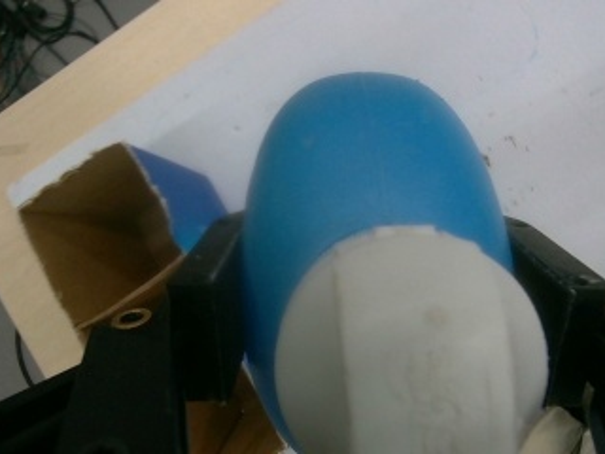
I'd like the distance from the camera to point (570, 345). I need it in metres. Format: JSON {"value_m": 0.071}
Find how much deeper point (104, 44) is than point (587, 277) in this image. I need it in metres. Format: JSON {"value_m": 0.437}
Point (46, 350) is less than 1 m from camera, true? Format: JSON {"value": true}
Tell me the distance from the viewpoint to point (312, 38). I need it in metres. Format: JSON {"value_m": 0.446}
